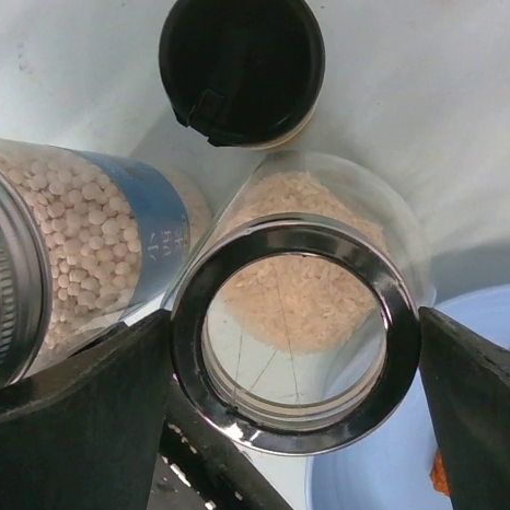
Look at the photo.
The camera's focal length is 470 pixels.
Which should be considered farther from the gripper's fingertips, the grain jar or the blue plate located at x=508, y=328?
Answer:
The blue plate
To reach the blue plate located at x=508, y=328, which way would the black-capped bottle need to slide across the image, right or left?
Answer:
Right
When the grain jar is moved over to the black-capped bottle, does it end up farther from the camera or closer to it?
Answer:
Closer
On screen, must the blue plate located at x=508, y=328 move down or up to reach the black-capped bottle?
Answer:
Up
